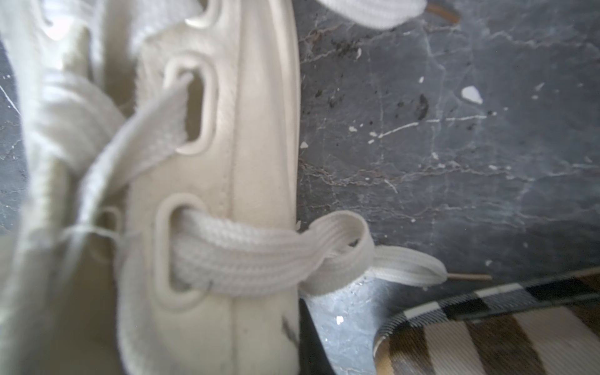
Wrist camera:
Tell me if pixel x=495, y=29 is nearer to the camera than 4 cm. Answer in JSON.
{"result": false}
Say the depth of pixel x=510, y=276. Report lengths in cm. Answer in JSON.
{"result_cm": 10.1}
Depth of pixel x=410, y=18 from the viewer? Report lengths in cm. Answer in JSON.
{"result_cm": 9.3}
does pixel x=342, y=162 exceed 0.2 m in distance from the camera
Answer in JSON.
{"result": false}
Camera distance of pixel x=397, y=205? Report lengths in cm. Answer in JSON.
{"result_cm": 11.0}
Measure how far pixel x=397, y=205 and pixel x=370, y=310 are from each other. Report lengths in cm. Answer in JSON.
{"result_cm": 6.2}
